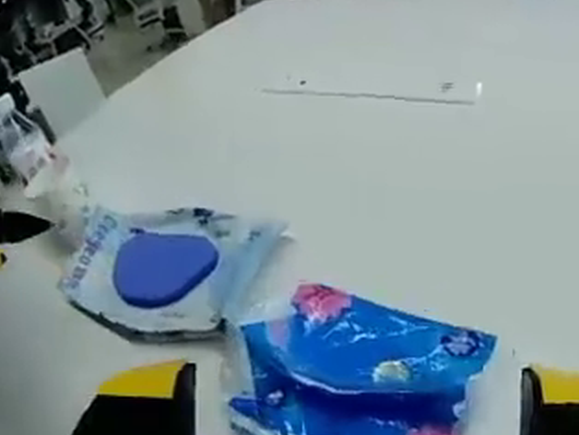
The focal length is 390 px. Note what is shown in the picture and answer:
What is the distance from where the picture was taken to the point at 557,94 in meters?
0.347

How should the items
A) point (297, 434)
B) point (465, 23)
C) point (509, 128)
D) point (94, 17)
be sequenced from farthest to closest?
point (94, 17) → point (465, 23) → point (509, 128) → point (297, 434)

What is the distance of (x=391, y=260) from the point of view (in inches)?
10.35

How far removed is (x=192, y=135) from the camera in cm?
49.4

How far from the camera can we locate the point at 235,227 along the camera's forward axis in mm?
318

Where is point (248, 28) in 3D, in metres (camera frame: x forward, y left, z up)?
(0.858, 0.114, 0.451)

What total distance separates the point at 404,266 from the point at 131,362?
213 millimetres

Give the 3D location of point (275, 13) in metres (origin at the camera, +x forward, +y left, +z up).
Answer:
(0.910, 0.052, 0.524)

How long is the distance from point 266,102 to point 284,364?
38.3 centimetres

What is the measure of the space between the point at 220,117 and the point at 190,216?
205 mm

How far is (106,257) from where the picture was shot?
1.139 feet

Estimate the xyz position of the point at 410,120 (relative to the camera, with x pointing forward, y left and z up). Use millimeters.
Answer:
(380, -124, 101)

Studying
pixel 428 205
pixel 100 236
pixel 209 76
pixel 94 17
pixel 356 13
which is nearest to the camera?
pixel 428 205

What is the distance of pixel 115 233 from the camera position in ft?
1.196

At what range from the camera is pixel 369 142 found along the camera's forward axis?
371 millimetres

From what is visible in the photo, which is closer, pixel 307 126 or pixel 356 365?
pixel 356 365

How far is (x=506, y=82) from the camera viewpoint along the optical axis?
1.277 ft

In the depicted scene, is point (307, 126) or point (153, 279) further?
point (307, 126)

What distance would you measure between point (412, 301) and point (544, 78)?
13.84 inches

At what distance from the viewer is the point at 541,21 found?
51.4 cm

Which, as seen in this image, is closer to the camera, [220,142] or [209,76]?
[220,142]

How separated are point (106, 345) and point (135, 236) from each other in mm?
111

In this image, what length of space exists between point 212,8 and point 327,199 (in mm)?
4089
